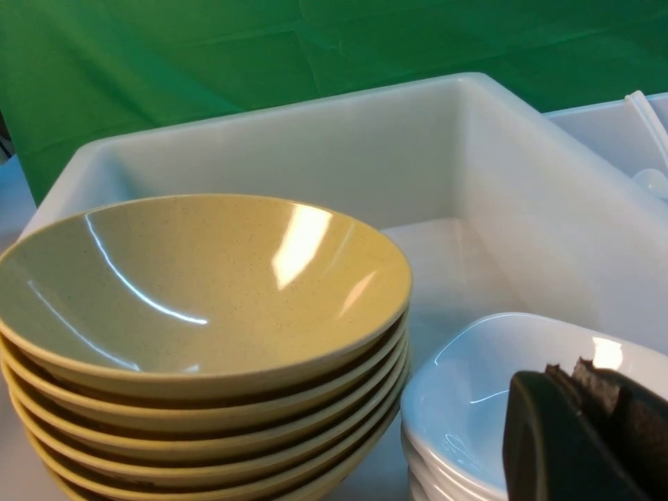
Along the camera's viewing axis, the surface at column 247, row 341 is 39.2 centimetres out.
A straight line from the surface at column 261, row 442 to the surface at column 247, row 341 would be 13.5 centimetres long.
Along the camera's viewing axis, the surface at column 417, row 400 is 29.3 centimetres out.
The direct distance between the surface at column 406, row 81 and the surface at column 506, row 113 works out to 13.9 centimetres.
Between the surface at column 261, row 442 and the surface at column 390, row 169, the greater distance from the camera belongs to the surface at column 390, row 169.
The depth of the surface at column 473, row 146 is 58.4 centimetres.
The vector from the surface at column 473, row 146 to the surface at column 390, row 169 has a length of 8.2 centimetres.
